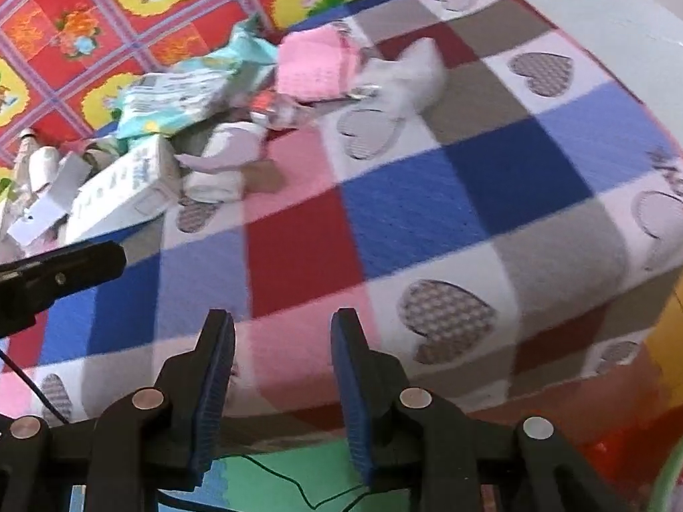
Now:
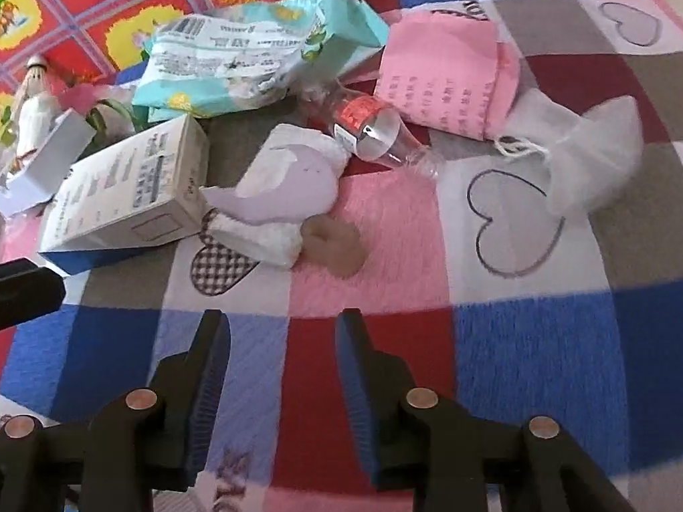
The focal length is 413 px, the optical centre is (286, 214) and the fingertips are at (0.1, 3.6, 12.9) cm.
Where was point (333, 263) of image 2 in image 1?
[265, 186]
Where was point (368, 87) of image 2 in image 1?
[271, 88]
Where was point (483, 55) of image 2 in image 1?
[333, 46]
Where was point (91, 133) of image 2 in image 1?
[88, 167]
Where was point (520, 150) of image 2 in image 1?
[366, 93]
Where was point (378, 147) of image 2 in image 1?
[283, 120]
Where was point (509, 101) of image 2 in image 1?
[354, 68]
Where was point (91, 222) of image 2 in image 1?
[104, 210]
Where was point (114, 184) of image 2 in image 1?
[116, 184]
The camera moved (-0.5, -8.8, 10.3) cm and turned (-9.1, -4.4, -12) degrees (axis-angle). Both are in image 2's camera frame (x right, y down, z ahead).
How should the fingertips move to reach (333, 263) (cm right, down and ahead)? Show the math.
In image 1: (265, 186)
Lens distortion: small
With the camera's turn undone = (265, 186) rotated by (9.1, 4.4, 12) degrees = (310, 119)
Shift in y = 119 - 263 = -144 px
Pixels from centre = 119 - 214 = -95 px
Depth = (focal length * move down - pixels from centre * move ahead) / shift = (413 * (-8.8) - (-95) * 10.3) / (-144) = (-3634.4 - (-978.5)) / (-144) = -2655.9 / (-144) = 18.4 cm
Right of the camera = (x - centre x) * depth / focal length = (333 - 286) * 18.4 / 413 = 2.1 cm
Down from the camera = (y - centre y) * depth / focal length = (263 - 214) * 18.4 / 413 = 2.2 cm
From the fingertips = (right, down, depth) - fingertips = (2.1, 2.2, 18.4) - (0.1, 3.6, 12.9) = (2.0, -1.4, 5.5) cm
Is that point where the fingertips would close? no
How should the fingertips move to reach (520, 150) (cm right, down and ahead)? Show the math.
In image 1: (366, 93)
Lens distortion: significant, but it mostly cancels in the depth
With the camera's turn undone = (366, 93) rotated by (9.1, 4.4, 12) degrees = (438, 40)
Shift in y = 40 - 150 = -110 px
Pixels from centre = 40 - 214 = -174 px
Depth = (focal length * move down - pixels from centre * move ahead) / shift = (413 * (-8.8) - (-174) * 10.3) / (-110) = (-3634.4 - (-1792.2)) / (-110) = -1842.2 / (-110) = 16.7 cm
Right of the camera ~ 10.8 cm
Down from the camera ~ -3.0 cm
From the fingertips = (right, down, depth) - fingertips = (10.8, -3.0, 16.7) - (0.1, 3.6, 12.9) = (10.7, -6.6, 3.8) cm
Is that point where the fingertips would close? no
